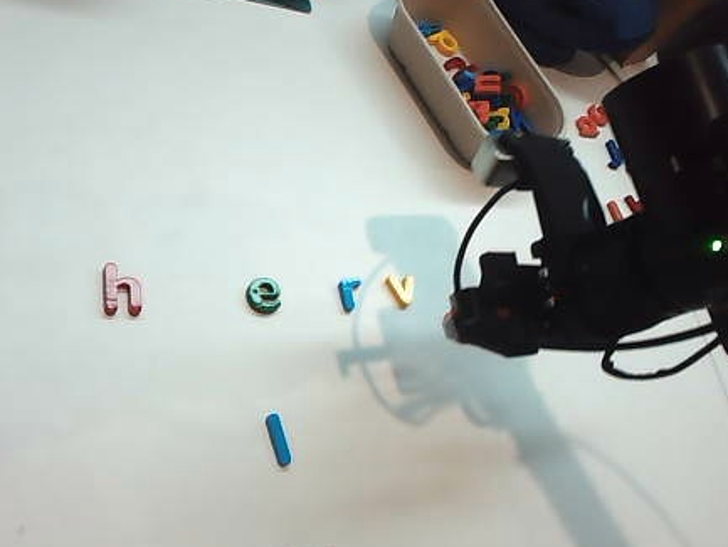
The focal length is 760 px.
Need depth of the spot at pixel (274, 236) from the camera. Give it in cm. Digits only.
52.8
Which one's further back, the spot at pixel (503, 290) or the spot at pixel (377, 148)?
spot at pixel (377, 148)
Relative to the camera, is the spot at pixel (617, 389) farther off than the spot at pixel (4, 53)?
yes
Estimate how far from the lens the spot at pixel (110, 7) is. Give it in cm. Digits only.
55.3
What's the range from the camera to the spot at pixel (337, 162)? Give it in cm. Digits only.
58.5
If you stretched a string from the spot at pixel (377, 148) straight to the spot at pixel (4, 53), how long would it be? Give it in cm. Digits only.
27.0
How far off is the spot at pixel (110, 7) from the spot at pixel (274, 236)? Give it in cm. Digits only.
20.5
